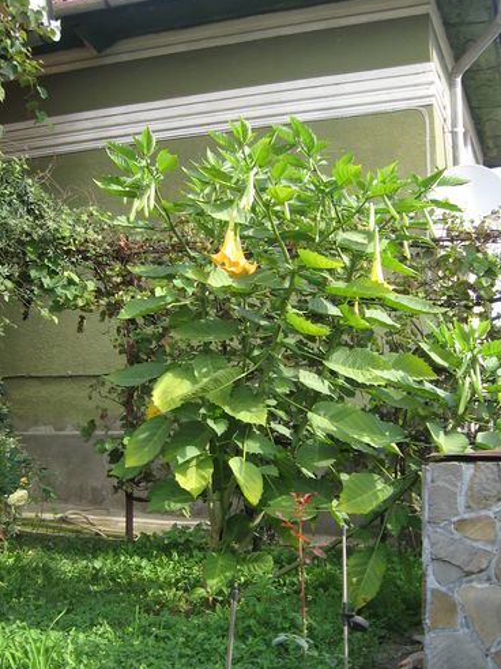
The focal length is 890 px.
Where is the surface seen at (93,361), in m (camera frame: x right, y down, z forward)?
(-1.52, 0.26, 8.66)

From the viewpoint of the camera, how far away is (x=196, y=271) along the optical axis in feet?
13.3

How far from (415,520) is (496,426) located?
71cm

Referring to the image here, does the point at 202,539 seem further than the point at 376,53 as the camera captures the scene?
No

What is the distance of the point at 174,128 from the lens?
8928 millimetres

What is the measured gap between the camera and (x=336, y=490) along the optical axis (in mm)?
4693

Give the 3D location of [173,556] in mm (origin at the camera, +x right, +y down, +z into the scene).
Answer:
(-465, 1345, 5377)

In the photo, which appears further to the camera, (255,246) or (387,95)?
(387,95)

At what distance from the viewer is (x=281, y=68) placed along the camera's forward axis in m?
8.61

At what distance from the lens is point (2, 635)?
12.2 feet

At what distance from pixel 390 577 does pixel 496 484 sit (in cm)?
134

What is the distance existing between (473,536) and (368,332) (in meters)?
1.41

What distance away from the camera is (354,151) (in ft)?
27.0

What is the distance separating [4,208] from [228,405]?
10.6 feet

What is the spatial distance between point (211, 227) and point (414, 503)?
1776 mm

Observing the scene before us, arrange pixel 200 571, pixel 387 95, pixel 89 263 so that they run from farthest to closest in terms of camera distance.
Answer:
pixel 387 95, pixel 89 263, pixel 200 571

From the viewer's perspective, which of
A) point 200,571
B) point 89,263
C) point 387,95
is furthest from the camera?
point 387,95

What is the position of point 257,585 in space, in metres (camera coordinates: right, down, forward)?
(0.04, 1.26, 4.46)

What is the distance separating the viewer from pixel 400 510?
13.8 ft

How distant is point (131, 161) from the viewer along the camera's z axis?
4.33 metres

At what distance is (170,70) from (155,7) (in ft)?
2.09

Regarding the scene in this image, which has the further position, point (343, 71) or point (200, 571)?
point (343, 71)

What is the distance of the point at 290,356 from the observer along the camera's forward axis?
5283 mm
